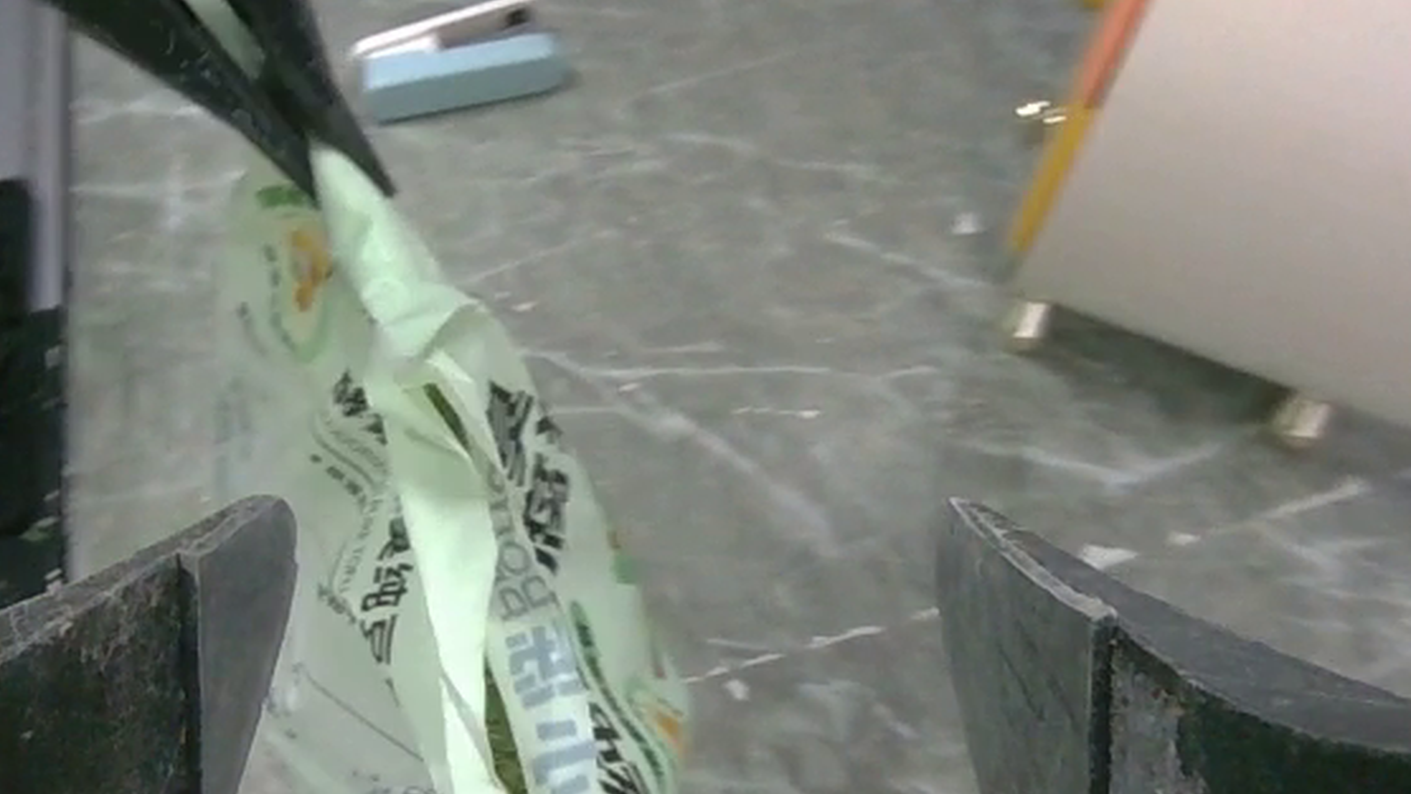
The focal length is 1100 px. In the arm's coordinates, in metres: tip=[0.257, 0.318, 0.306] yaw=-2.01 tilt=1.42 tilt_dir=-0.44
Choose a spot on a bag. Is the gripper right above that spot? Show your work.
Bag: at (475, 711)
Spot straight below the gripper: (624, 687)
Error right in the picture ≈ -0.024 m
Error up in the picture ≈ -0.012 m
Picture right, in the arm's axes = (cos(yaw), sin(yaw)) = (cos(-2.01), sin(-2.01)) = (-0.425, -0.905)
Picture up, in the arm's axes = (-sin(yaw), cos(yaw)) = (0.905, -0.425)
Move = error right * picture right + error up * picture up = -0.024 * (-0.425, -0.905) + (-0.012) * (0.905, -0.425) = (-0.001, 0.027) m
Goal = tip + move = (0.257, 0.318) + (-0.001, 0.027) = (0.256, 0.345) m
Distance to move = sqrt((-0.001)^2 + 0.027^2) = 0.027 m
Lined up (within 0.02 m)? 0.027 >= 0.02, so no
